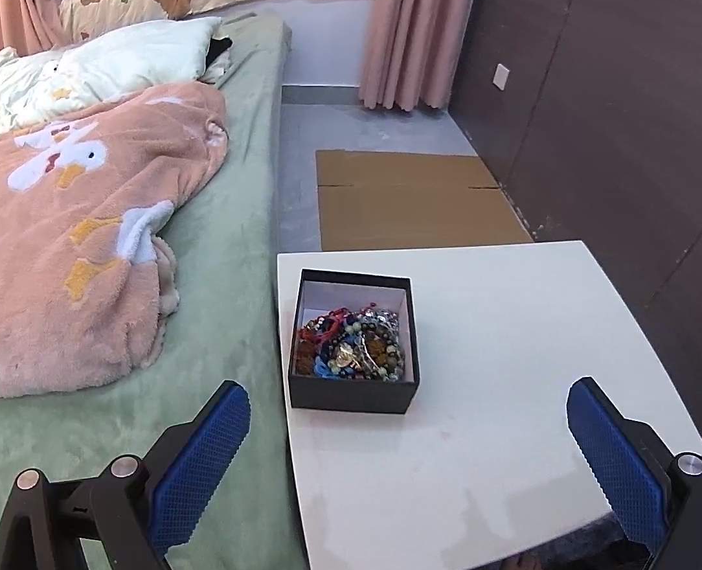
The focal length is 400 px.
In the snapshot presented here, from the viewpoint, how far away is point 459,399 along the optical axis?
1.193 ft

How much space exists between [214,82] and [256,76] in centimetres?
11.9

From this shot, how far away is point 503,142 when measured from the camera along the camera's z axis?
4.492 ft

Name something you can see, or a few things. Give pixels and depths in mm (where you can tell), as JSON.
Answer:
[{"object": "white worktop", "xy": [509, 374], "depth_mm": 384}, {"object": "black box", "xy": [351, 348], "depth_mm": 371}, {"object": "pink blanket", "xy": [50, 244]}, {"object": "dark wall panel", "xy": [697, 83], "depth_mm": 514}, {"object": "bed", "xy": [237, 244], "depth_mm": 487}]

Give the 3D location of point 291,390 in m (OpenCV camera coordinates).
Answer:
(-0.050, 0.087, 0.320)

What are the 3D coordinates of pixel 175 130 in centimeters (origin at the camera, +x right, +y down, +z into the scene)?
(-28.3, -23.6, 55.1)

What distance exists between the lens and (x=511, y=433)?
1.113 ft

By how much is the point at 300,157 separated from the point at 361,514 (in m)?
1.363

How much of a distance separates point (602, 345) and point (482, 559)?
0.968ft

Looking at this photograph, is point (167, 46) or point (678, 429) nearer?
point (678, 429)

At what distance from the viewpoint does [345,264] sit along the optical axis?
18.61 inches

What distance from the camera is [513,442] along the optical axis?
33.3cm

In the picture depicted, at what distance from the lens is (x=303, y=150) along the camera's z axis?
4.885 ft

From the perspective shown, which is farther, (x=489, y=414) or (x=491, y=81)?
(x=491, y=81)

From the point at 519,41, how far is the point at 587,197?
686 mm

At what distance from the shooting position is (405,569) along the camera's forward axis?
25.2 cm

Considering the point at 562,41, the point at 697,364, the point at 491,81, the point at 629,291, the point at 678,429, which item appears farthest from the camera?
the point at 491,81

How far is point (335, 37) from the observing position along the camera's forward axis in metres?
1.555
